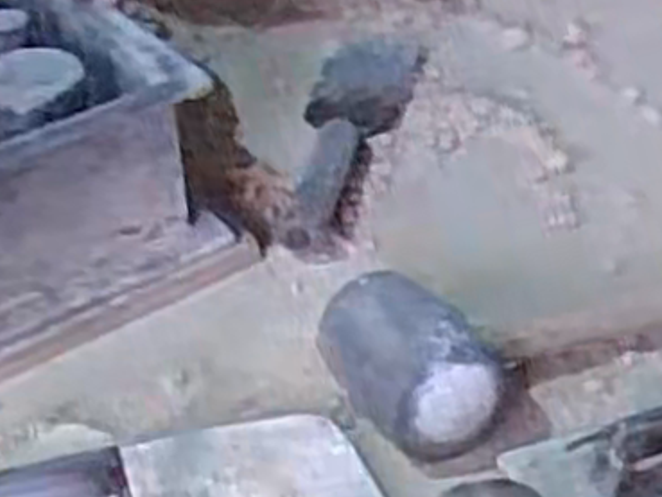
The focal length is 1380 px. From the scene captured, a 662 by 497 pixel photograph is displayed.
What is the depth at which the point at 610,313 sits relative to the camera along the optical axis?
2.539 ft

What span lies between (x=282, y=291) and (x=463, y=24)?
1.109ft

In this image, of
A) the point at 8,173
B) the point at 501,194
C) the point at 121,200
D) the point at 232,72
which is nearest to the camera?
the point at 8,173

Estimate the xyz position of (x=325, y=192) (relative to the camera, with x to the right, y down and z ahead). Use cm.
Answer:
(-0.3, -3.3, 84.0)

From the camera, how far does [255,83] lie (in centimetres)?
99.4

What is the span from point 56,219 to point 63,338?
0.07 metres

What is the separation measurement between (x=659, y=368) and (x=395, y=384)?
192mm

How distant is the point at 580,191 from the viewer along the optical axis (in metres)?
0.91

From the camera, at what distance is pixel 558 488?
2.213 feet

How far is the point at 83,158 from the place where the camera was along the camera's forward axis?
2.511 ft

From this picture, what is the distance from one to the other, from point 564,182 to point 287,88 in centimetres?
21.2

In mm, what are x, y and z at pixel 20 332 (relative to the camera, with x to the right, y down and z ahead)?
(-170, 46, 757)

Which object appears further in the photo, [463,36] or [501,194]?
[463,36]

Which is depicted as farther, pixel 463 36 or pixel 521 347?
pixel 463 36

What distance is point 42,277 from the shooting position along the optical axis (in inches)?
30.10

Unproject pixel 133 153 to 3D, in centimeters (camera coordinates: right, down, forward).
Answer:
(-11.3, -5.4, 79.6)

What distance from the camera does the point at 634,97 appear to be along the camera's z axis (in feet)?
3.30

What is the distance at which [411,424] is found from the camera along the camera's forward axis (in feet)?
2.18

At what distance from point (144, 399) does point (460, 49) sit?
41.9 cm

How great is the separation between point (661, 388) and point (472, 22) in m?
0.40

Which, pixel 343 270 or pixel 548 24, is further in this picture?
pixel 548 24

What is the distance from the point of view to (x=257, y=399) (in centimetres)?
73.4

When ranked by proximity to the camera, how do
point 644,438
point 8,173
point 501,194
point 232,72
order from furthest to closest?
point 232,72
point 501,194
point 8,173
point 644,438
